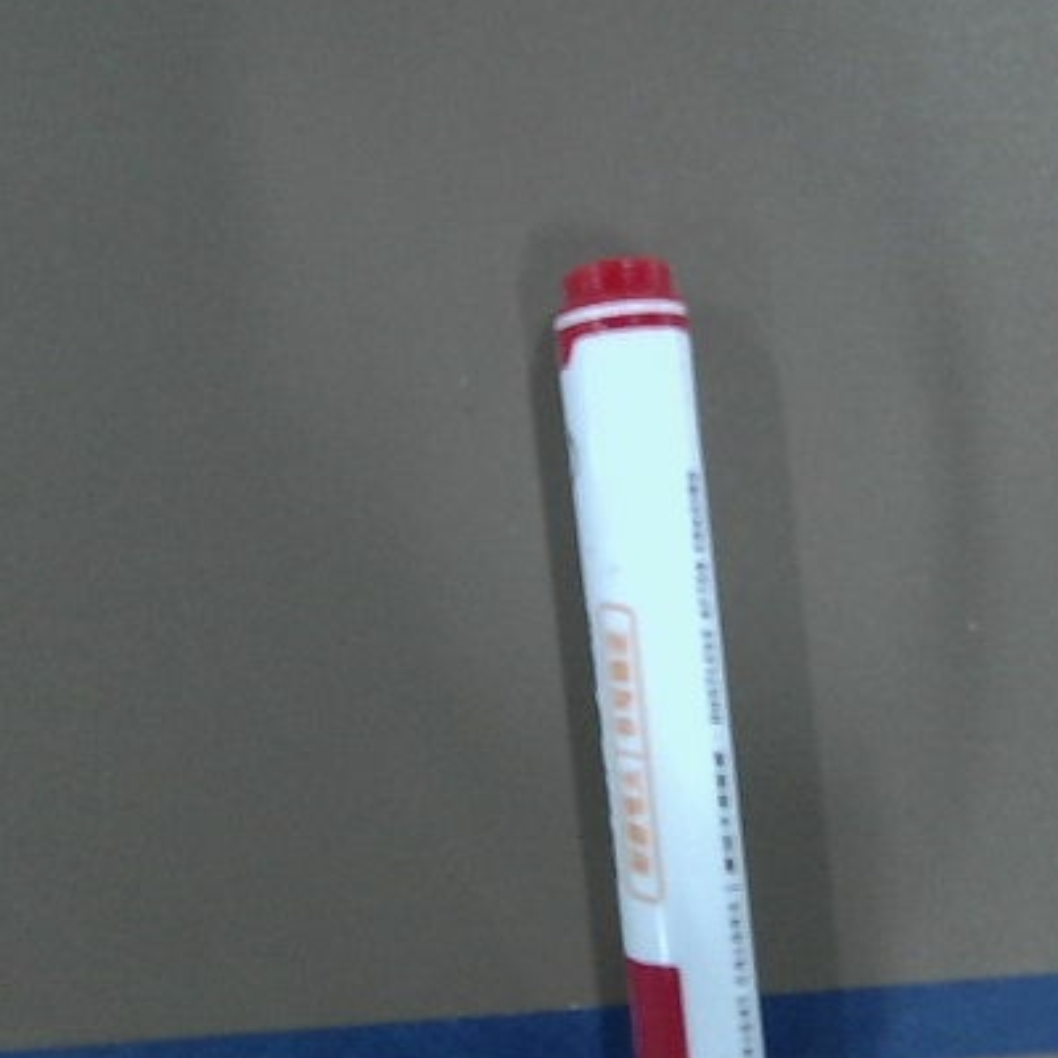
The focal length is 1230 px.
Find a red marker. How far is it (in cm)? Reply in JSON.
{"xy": [667, 797], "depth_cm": 13.7}
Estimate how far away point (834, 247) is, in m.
0.150
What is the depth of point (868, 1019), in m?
0.152
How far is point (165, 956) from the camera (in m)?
0.153
